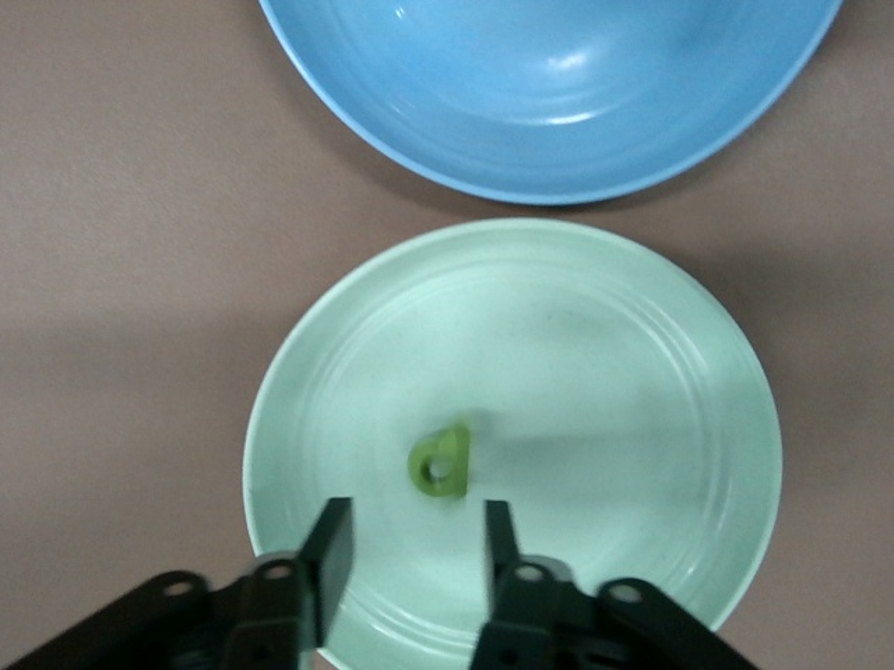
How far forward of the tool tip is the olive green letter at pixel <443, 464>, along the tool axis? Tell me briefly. 1.8 inches more.
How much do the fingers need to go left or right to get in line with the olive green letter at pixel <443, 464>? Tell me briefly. Roughly 0.3 inches to the right.
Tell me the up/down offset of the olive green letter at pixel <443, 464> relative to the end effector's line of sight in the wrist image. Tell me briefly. Roughly 0.4 inches up.
